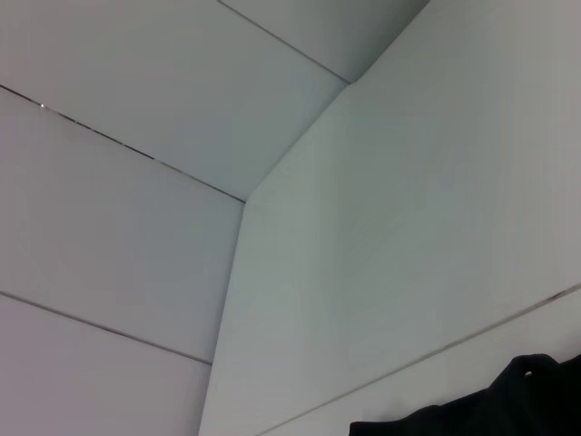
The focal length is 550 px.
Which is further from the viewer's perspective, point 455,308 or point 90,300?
point 90,300

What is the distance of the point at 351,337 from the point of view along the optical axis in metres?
0.646

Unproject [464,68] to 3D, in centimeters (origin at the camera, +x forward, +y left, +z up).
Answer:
(67.8, -20.6, 18.5)

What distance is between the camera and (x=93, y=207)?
1025mm

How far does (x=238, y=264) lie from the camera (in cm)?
110.7

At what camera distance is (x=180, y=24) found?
91.8 centimetres

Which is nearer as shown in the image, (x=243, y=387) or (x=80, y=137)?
(x=243, y=387)

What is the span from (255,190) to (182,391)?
1.444 feet

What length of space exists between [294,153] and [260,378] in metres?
0.452

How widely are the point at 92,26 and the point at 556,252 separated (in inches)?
32.03

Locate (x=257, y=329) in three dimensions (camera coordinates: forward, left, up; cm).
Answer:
(89.8, 6.3, -17.8)

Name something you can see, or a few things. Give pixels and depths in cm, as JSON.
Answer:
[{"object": "shirt", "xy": [481, 413], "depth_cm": 43.2}]

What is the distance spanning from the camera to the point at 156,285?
103.0cm

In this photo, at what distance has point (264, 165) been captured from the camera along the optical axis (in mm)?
1146

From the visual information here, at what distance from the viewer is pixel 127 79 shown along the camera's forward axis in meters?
1.002

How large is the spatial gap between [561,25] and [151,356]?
0.793 metres

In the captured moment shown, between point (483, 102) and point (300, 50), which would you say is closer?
point (483, 102)

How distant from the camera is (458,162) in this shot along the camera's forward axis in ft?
1.994
